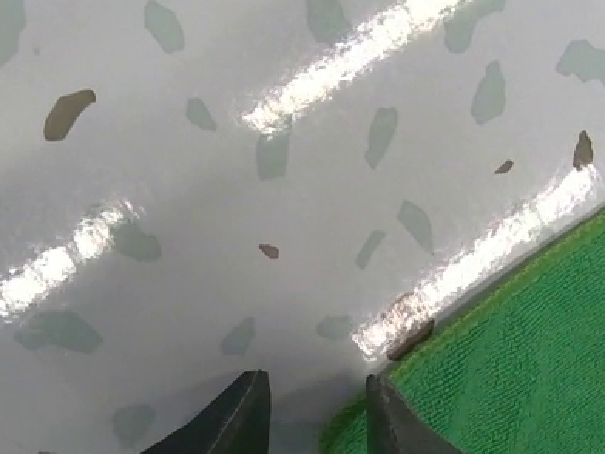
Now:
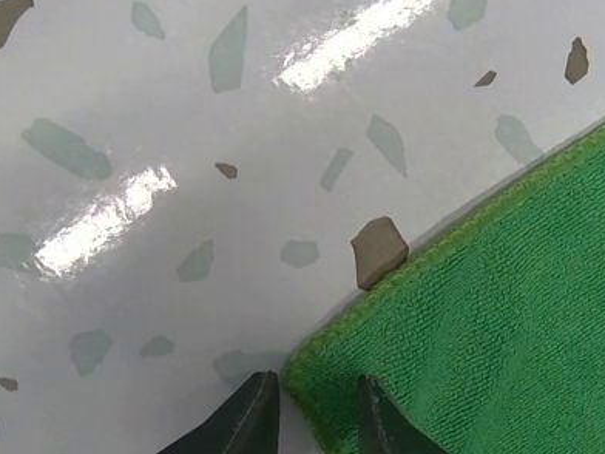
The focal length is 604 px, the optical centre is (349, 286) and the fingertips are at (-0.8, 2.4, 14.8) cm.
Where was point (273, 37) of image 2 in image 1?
[315, 130]
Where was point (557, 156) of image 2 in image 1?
[568, 236]
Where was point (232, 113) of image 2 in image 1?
[276, 199]
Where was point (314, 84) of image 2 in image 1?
[351, 172]
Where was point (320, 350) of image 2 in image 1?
[353, 419]
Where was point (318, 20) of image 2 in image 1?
[356, 115]
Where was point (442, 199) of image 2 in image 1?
[464, 277]
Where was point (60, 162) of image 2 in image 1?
[113, 244]
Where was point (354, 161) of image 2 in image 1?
[386, 242]
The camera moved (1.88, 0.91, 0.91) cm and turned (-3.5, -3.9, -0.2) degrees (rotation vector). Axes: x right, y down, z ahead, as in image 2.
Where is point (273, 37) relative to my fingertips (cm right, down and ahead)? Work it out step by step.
Match in image 1: (315, 130)
Lens distortion: small
Without the rotation = (315, 130) rotated by (3.5, 3.9, 0.2) degrees = (357, 90)
Shift in x = 357 - 273 = 84 px
Pixels from centre = 357 - 349 = 8 px
Depth = (focal length * move right - pixels from centre * move ahead) / shift = (604 * 1.88 - 8 * 0.91) / 84 = (1135.52 - 7.28) / 84 = 1128.24 / 84 = 13.4 cm
Right of the camera = (x - centre x) * depth / focal length = (273 - 349) * 13.4 / 604 = -1.7 cm
Down from the camera = (y - centre y) * depth / focal length = (37 - 286) * 13.4 / 604 = -5.5 cm
From the fingertips = (right, down, depth) - fingertips = (-1.7, -5.5, 13.4) - (-0.8, 2.4, 14.8) = (-0.9, -7.9, -1.4) cm
Is that point where the fingertips would close? no
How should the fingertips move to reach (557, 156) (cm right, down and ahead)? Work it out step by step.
Match in image 1: (568, 236)
Lens distortion: small
Without the rotation = (568, 236) rotated by (3.5, 3.9, 0.2) degrees = (618, 198)
Shift in x = 618 - 557 = 61 px
Pixels from centre = 618 - 349 = 269 px
Depth = (focal length * move right - pixels from centre * move ahead) / shift = (604 * 1.88 - 269 * 0.91) / 61 = (1135.52 - 244.79) / 61 = 890.73 / 61 = 14.6 cm
Right of the camera = (x - centre x) * depth / focal length = (557 - 349) * 14.6 / 604 = 5.0 cm
Down from the camera = (y - centre y) * depth / focal length = (156 - 286) * 14.6 / 604 = -3.1 cm
From the fingertips = (right, down, depth) - fingertips = (5.0, -3.1, 14.6) - (-0.8, 2.4, 14.8) = (5.8, -5.5, -0.2) cm
Is that point where the fingertips would close? no
